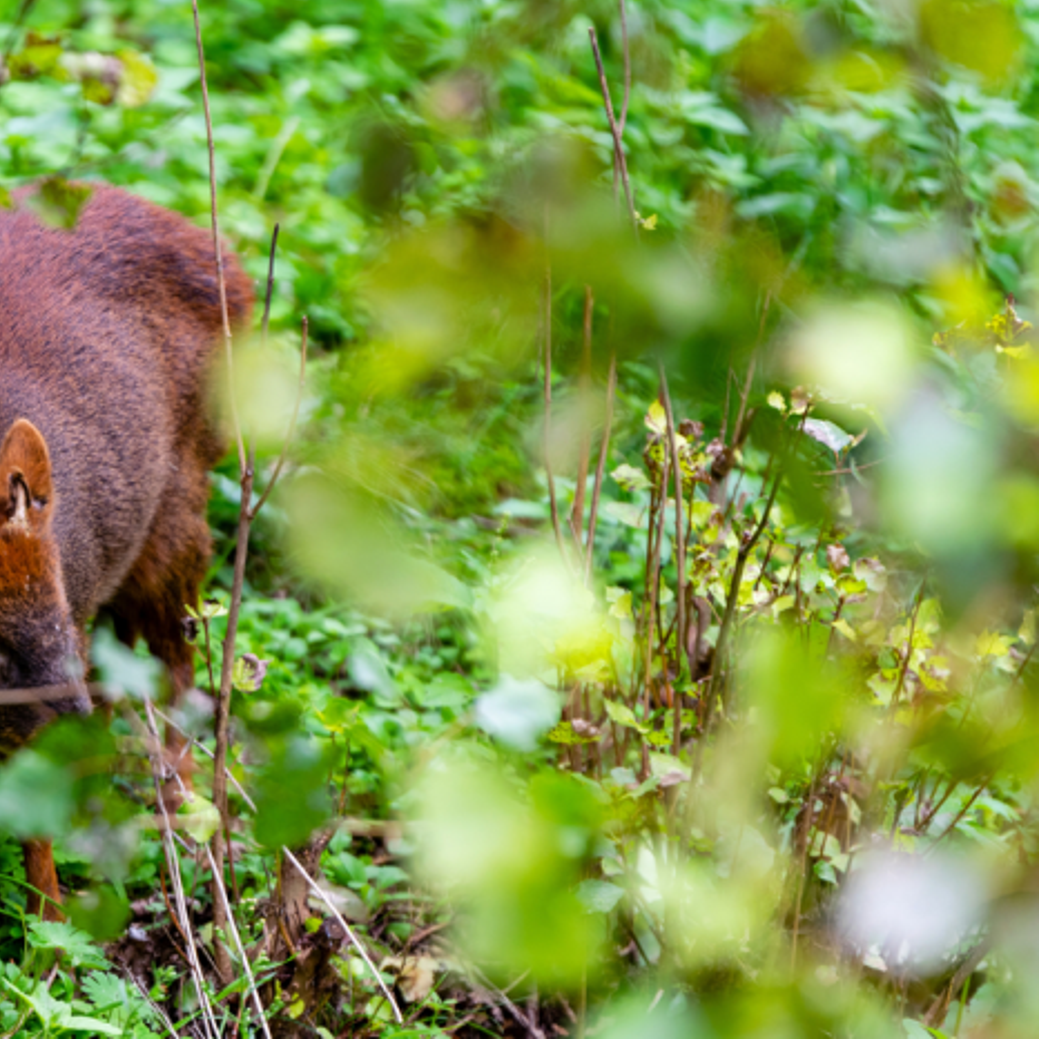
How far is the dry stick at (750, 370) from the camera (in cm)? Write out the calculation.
Endpoints: (768, 290), (734, 448)
True size ≈ 28.1 cm
Apparent size = √((768 - 734)² + (448 - 290)²) = 162 px
Focal length ≈ 2870 px
Depth = focal length × true size / apparent size = 2870 × 28.1 / 162 = 497.8 cm
